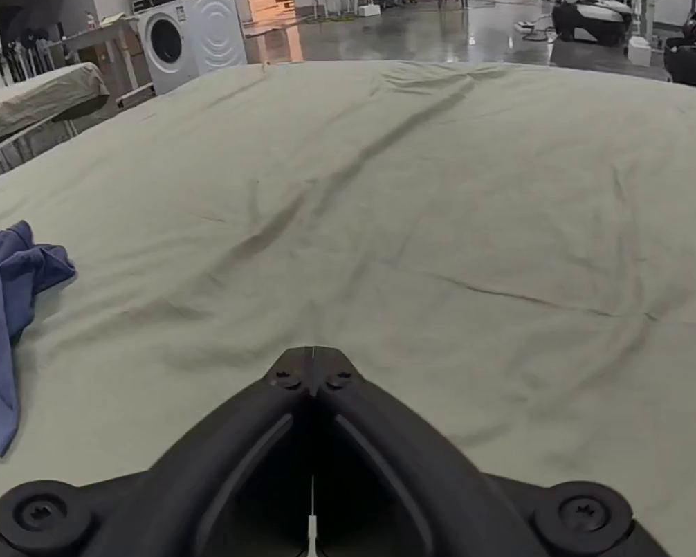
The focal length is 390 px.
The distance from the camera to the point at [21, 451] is 0.201 m.
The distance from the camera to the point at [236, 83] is 0.893 m.
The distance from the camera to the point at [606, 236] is 0.320 m.
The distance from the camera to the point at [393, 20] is 4.718 m.
